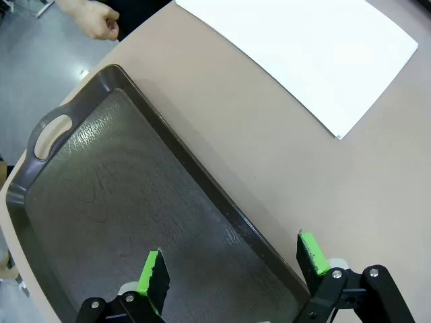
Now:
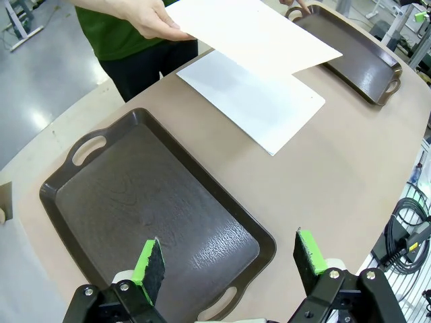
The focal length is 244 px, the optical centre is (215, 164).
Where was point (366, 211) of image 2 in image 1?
out of view
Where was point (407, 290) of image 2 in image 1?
out of view
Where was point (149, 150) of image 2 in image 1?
[126, 132]
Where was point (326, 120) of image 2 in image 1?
[423, 78]
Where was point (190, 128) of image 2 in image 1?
[194, 88]
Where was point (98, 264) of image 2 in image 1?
[71, 294]
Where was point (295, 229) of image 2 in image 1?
hidden
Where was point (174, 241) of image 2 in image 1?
hidden
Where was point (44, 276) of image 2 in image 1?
hidden
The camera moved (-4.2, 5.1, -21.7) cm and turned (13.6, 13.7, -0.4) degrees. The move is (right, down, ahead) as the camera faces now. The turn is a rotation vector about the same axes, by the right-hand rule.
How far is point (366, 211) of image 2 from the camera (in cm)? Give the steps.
In image 1: out of view, so can't triangulate
Depth ≈ 43.8 cm
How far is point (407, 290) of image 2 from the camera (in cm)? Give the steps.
In image 1: out of view, so can't triangulate
Depth ≈ 48.4 cm
